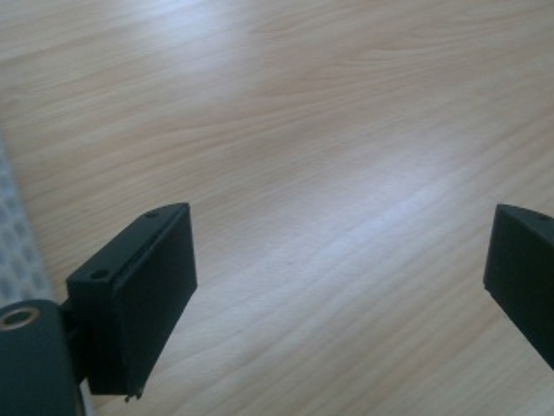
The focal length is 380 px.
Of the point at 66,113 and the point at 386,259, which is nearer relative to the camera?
the point at 386,259

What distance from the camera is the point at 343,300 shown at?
0.179 metres

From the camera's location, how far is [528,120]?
0.228 metres

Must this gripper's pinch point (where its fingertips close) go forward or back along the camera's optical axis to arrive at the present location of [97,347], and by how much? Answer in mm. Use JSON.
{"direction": "back", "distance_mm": 45}

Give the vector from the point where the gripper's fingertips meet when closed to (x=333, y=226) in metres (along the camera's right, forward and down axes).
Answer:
(0.011, 0.085, 0.002)

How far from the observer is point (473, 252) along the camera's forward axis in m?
0.189

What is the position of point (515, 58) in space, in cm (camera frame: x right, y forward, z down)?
(16.9, 25.3, -10.7)

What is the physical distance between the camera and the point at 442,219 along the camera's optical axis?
7.78 inches

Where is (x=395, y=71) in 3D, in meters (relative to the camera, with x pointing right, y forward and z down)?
(0.080, 0.247, -0.092)

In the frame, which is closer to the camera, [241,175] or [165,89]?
[241,175]

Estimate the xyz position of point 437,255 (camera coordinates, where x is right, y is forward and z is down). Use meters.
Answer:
(0.083, 0.189, 0.025)

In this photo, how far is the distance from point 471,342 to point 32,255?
207 mm

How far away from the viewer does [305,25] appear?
268 mm

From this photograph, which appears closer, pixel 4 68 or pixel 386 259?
pixel 386 259

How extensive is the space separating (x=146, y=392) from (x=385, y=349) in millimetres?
107

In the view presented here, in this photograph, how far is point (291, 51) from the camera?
0.840 ft

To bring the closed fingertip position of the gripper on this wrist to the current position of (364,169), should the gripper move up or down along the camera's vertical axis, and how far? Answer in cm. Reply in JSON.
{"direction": "up", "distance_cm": 3.0}

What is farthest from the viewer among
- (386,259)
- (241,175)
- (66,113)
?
(66,113)

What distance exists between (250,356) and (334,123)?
0.457ft

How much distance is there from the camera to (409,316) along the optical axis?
17.5 cm

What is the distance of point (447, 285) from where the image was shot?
7.15 inches

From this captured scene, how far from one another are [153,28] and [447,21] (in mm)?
214

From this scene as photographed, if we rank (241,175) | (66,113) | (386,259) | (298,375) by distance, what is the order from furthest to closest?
1. (66,113)
2. (241,175)
3. (386,259)
4. (298,375)

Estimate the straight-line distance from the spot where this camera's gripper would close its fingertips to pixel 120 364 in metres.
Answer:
0.067

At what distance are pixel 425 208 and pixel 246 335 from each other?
0.114 metres

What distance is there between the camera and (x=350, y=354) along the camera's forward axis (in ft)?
0.554

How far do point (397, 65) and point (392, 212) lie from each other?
0.374 ft
